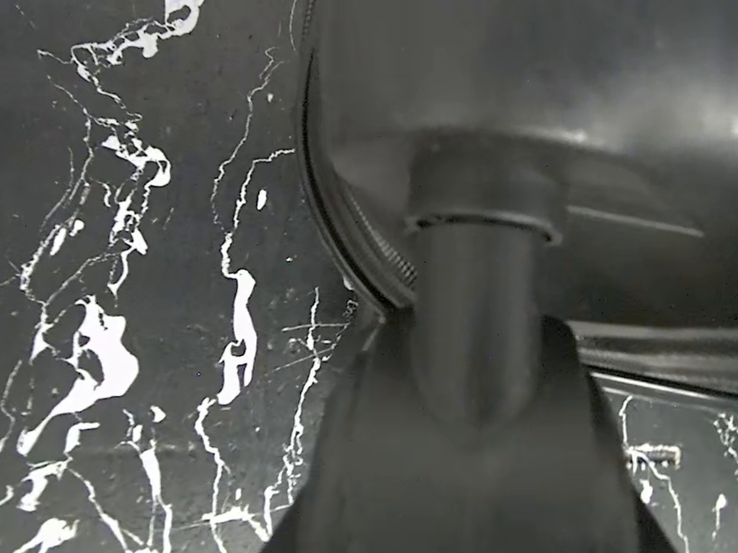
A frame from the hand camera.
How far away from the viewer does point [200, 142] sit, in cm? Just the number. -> 26.9
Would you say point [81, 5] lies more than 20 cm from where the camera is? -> yep
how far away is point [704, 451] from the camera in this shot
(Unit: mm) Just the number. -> 275
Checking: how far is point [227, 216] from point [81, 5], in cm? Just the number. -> 11.2
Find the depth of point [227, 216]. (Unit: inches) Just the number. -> 10.5
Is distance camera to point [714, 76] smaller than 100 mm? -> yep
